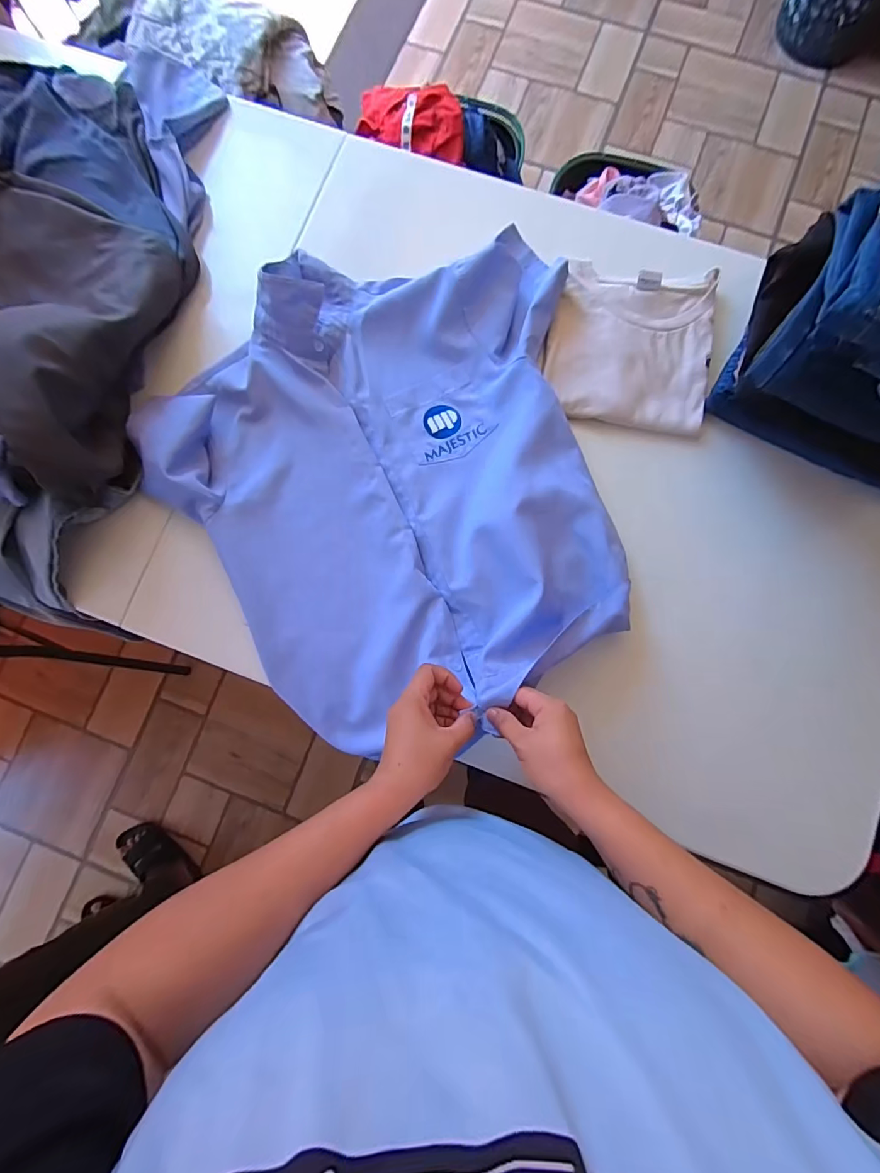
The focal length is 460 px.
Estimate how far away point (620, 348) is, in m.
0.575
